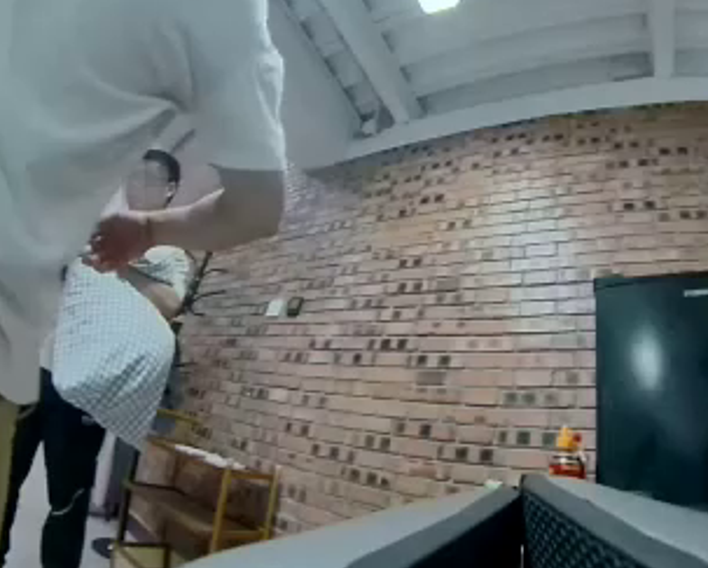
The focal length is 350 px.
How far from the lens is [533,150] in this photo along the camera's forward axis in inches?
57.13

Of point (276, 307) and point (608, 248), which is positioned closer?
point (608, 248)

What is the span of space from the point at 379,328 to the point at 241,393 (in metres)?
0.796

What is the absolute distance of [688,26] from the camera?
1055 millimetres

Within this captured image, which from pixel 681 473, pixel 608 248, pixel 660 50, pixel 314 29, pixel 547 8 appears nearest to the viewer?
pixel 681 473

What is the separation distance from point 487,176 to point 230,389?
5.276ft

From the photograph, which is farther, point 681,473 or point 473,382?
point 473,382

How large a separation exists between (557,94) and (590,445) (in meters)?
1.775

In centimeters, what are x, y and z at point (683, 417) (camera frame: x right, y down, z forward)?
(51.0, 22.2, 37.1)

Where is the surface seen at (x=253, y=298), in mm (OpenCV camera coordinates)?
(-561, 74, 2108)

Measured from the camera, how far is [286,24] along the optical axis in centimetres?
205.3

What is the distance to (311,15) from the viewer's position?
2.034 meters

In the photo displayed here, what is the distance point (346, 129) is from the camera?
247.9cm

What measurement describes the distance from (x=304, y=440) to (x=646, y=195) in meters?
1.632

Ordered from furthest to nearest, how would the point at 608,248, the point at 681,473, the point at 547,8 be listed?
the point at 547,8 → the point at 608,248 → the point at 681,473

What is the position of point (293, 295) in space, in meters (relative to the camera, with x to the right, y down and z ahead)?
(-0.304, 0.057, 1.888)

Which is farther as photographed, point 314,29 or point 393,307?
point 314,29

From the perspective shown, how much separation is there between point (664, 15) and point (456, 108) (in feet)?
4.347

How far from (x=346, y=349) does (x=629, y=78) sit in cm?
209.3

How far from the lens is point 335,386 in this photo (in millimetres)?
1414

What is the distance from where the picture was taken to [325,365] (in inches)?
59.12

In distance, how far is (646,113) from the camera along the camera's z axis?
3.841ft

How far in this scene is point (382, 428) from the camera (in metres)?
1.192
